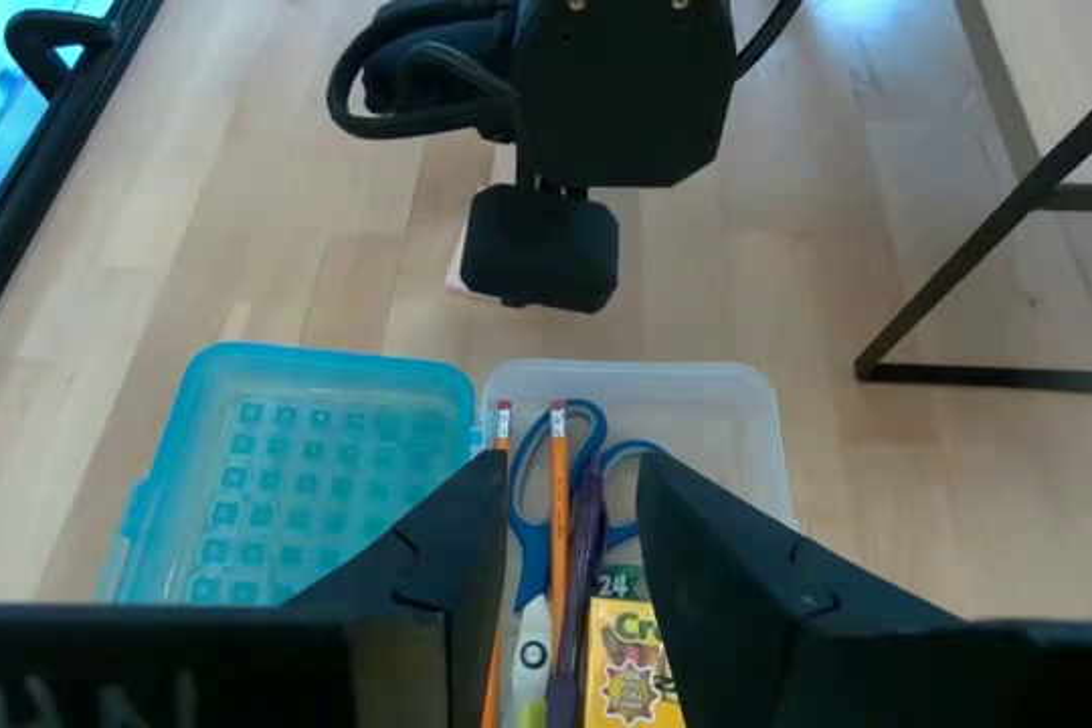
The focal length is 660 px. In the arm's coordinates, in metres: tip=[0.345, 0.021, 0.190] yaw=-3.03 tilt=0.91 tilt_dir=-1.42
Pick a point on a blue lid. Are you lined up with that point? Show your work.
Blue lid: at (314, 441)
Going straight down, the gripper lands at: (566, 655)
Gap right in the picture ≈ -0.120 m
Gap up in the picture ≈ 0.099 m
Picture right, in the arm's axes = (cos(yaw), sin(yaw)) = (cos(-3.03), sin(-3.03)) = (-0.994, -0.111)
Picture up, in the arm's axes = (-sin(yaw), cos(yaw)) = (0.111, -0.994)
Move = gap right × picture right + gap up × picture up = -0.120 × (-0.994, -0.111) + 0.099 × (0.111, -0.994) = (0.130, -0.085) m
Goal = tip + move = (0.345, 0.021) + (0.130, -0.085) = (0.475, -0.064) m
Distance to move = √(0.130² + (-0.085)²) = 0.155 m
Lined up (within 0.02 m)? 0.155 ≥ 0.02, so no
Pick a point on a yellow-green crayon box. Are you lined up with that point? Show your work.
Yellow-green crayon box: at (633, 698)
Going straight down, the gripper lands at: (566, 655)
Gap right in the picture ≈ 0.023 m
Gap up in the picture ≈ -0.017 m
Picture right, in the arm's axes = (cos(yaw), sin(yaw)) = (cos(-3.03), sin(-3.03)) = (-0.994, -0.111)
Picture up, in the arm's axes = (-sin(yaw), cos(yaw)) = (0.111, -0.994)
Move = gap right × picture right + gap up × picture up = 0.023 × (-0.994, -0.111) + (-0.017) × (0.111, -0.994) = (-0.025, 0.014) m
Goal = tip + move = (0.345, 0.021) + (-0.025, 0.014) = (0.320, 0.035) m
Distance to move = √((-0.025)² + 0.014²) = 0.029 m
Lined up (within 0.02 m)? 0.029 ≥ 0.02, so no
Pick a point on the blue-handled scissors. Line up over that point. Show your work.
Blue-handled scissors: at (530, 528)
Going straight down, the gripper lands at: (566, 655)
Gap right in the picture ≈ -0.014 m
Gap up in the picture ≈ 0.055 m
Picture right, in the arm's axes = (cos(yaw), sin(yaw)) = (cos(-3.03), sin(-3.03)) = (-0.994, -0.111)
Picture up, in the arm's axes = (-sin(yaw), cos(yaw)) = (0.111, -0.994)
Move = gap right × picture right + gap up × picture up = -0.014 × (-0.994, -0.111) + 0.055 × (0.111, -0.994) = (0.020, -0.053) m
Goal = tip + move = (0.345, 0.021) + (0.020, -0.053) = (0.365, -0.032) m
Distance to move = √(0.020² + (-0.053)²) = 0.057 m
Lined up before the move (within 0.02 m)? 0.057 ≥ 0.02, so no
